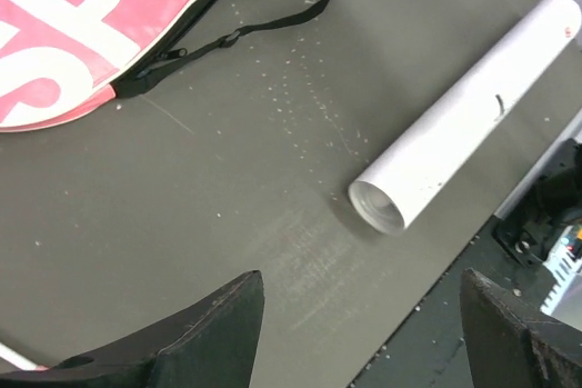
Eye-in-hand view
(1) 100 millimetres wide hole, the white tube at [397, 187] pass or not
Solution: yes
